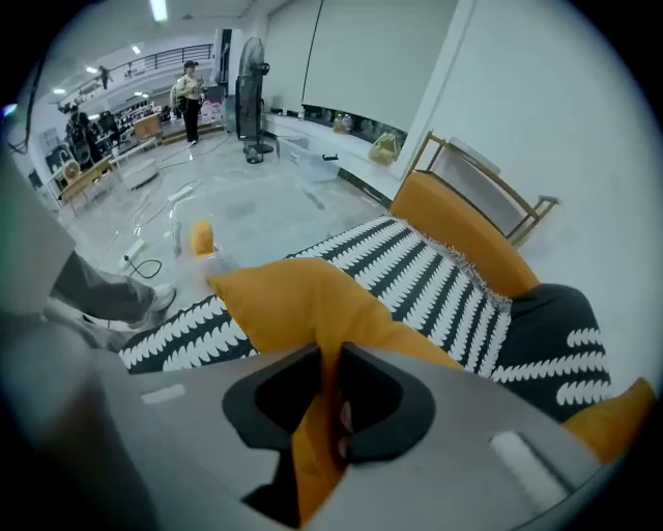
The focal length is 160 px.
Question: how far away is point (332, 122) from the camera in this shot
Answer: Roughly 61.0 in

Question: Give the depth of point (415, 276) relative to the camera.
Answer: Roughly 13.7 in

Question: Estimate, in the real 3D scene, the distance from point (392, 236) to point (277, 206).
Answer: Roughly 27.0 in

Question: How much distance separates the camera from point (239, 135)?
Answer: Roughly 74.5 in

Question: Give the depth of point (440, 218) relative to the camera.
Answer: Roughly 18.0 in

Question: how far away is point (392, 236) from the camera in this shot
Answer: Roughly 16.9 in

